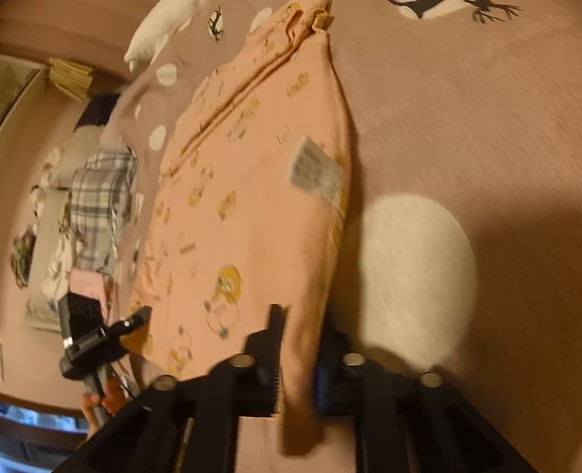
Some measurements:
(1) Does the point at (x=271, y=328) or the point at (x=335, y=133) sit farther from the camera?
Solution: It's the point at (x=335, y=133).
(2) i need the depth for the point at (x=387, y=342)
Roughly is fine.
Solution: I'd say 8 cm.
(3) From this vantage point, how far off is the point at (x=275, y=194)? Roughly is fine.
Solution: Approximately 15 cm.
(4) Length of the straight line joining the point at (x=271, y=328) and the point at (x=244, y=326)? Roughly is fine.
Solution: approx 4 cm
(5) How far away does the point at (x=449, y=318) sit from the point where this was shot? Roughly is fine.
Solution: Roughly 6 cm from the viewpoint.
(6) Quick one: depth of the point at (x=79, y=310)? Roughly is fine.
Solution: Somewhere near 26 cm.
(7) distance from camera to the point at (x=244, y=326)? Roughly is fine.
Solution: Somewhere near 13 cm.
